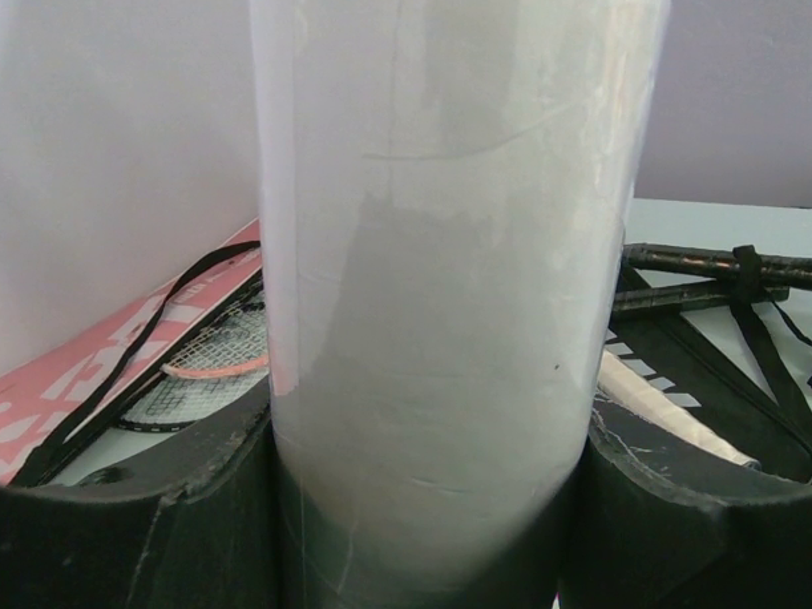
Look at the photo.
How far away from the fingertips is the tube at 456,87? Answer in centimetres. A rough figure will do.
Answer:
10 centimeters.
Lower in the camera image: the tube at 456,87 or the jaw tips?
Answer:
The jaw tips.
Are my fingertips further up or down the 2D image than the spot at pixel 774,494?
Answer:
Up.
